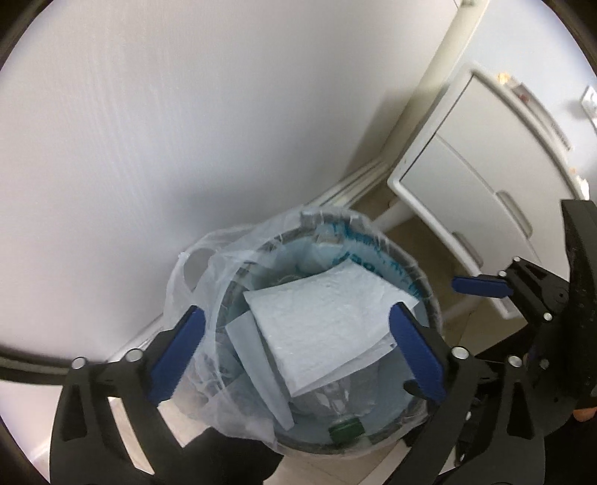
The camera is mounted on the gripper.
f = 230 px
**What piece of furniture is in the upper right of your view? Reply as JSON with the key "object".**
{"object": "white cabinet with drawers"}

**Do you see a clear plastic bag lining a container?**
Yes, it does have one.

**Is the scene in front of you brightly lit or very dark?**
Brightly lit

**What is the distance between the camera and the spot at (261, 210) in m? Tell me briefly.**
The depth of the spot at (261, 210) is 0.363 meters.

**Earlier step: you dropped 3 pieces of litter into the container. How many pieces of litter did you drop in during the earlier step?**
I dropped in 3 pieces of litter.

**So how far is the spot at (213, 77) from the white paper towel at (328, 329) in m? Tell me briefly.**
Going straight from the spot at (213, 77) to the white paper towel at (328, 329) covers 0.230 meters.

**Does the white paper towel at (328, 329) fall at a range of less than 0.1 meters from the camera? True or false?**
false

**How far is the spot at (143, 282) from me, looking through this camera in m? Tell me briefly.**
The depth of the spot at (143, 282) is 0.242 meters.

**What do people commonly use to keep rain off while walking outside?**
An umbrella

